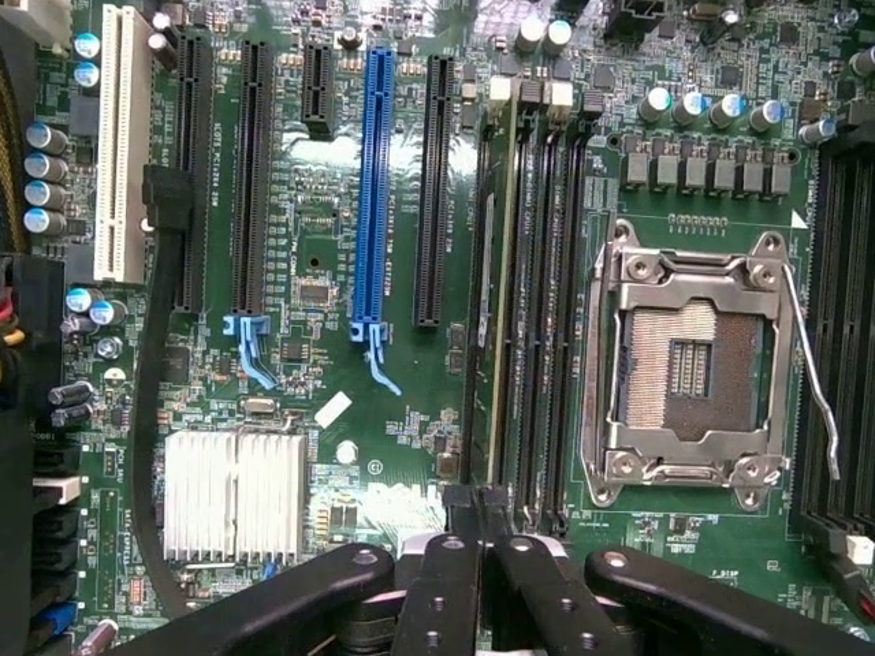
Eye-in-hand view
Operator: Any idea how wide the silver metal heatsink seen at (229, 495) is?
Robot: It measures about 4.5 cm.
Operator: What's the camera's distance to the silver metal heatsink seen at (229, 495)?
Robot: I'd say 17.7 cm.
